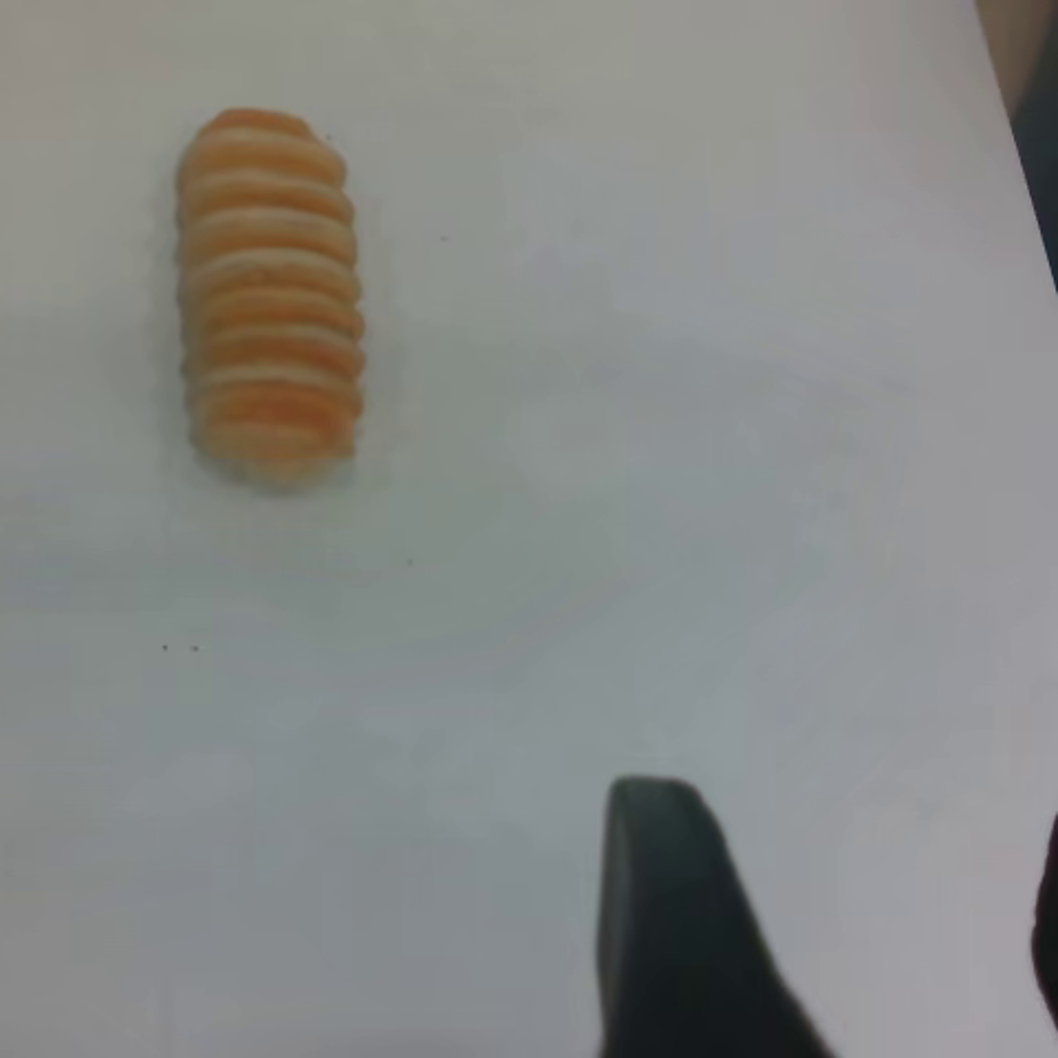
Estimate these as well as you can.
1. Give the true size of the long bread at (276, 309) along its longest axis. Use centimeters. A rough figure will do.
Estimated 14 cm.
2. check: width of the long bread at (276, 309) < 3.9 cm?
No.
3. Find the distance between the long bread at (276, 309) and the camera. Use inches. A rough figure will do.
I'd estimate 18 in.
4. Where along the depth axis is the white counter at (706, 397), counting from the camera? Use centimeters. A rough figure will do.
Close to 50 cm.
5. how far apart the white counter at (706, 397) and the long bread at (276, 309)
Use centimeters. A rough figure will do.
Just about 17 cm.
